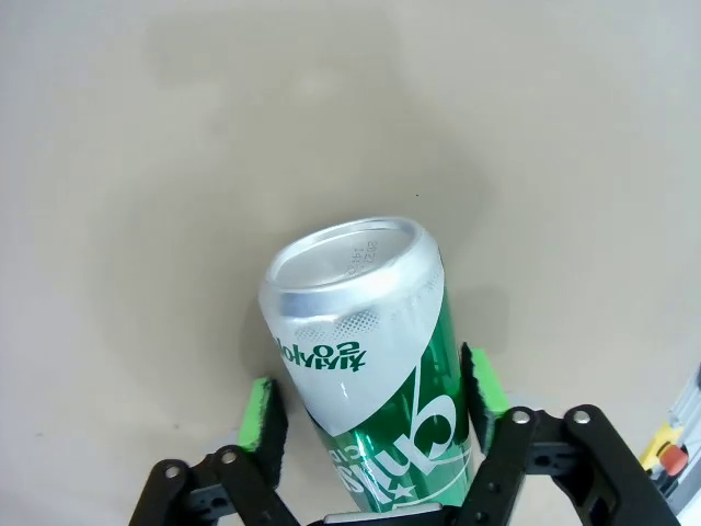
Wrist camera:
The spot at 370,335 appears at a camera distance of 9 cm.
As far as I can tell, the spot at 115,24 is 9 cm from the camera.
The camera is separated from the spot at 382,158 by 12 cm.
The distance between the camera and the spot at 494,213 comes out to 13 cm.
